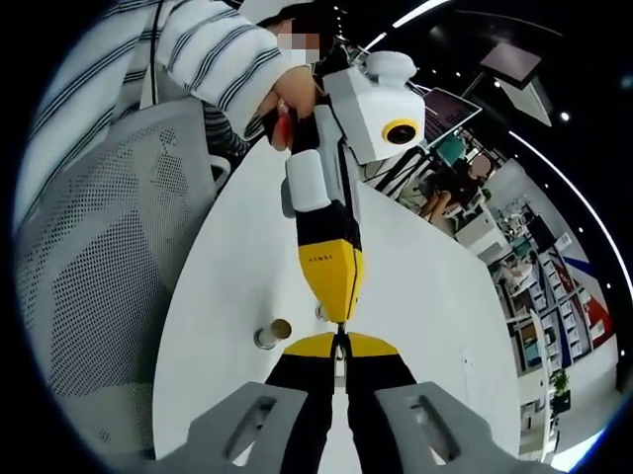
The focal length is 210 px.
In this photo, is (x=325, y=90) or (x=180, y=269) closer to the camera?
(x=325, y=90)

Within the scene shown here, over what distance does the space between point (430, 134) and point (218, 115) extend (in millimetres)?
649

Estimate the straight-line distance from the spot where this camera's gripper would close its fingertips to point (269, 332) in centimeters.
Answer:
7.5

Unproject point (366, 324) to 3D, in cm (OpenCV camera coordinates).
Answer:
(5.5, 12.6, 29.7)

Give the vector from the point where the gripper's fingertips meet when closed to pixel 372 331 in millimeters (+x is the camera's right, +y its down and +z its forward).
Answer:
(61, 76, 169)

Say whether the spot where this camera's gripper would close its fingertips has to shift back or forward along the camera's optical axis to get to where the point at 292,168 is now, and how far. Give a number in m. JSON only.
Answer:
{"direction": "back", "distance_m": 0.022}

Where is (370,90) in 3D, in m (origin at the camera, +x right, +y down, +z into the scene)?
(0.025, -0.094, 0.103)

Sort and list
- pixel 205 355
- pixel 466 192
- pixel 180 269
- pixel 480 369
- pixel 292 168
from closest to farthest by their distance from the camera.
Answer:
pixel 292 168 < pixel 205 355 < pixel 180 269 < pixel 480 369 < pixel 466 192

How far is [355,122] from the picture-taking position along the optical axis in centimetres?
12.2

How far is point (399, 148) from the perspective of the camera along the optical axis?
0.148 m

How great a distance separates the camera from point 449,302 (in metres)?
0.464

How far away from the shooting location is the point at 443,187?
195.1cm

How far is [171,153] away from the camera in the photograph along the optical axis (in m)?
0.175

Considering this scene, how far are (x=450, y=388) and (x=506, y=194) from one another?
596.1 centimetres

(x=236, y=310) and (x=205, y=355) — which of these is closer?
(x=205, y=355)

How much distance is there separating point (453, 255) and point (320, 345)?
0.716 meters

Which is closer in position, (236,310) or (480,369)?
(236,310)

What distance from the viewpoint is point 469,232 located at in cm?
294.4

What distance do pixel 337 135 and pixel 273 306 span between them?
0.203m

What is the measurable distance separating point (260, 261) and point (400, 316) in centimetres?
25.5

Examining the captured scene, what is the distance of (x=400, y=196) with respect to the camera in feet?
7.582

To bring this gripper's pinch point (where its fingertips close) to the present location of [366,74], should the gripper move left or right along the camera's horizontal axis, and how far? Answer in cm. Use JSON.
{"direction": "right", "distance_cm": 2.1}

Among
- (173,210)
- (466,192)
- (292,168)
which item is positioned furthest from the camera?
(466,192)

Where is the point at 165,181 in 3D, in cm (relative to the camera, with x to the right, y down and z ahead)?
(-19.2, -7.0, 18.0)

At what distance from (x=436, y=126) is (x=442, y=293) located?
1.648ft

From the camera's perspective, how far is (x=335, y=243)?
0.102 m

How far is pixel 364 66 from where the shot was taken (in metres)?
0.108
